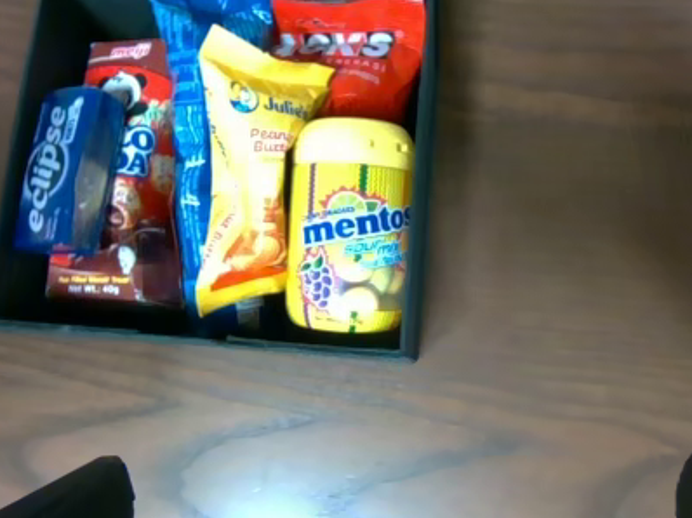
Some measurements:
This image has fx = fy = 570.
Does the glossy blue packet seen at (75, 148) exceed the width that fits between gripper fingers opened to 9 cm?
no
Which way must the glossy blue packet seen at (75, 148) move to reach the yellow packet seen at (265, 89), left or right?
right
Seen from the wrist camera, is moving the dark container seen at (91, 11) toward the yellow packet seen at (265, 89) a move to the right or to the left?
right
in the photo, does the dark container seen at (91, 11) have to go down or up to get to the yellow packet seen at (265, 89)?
down
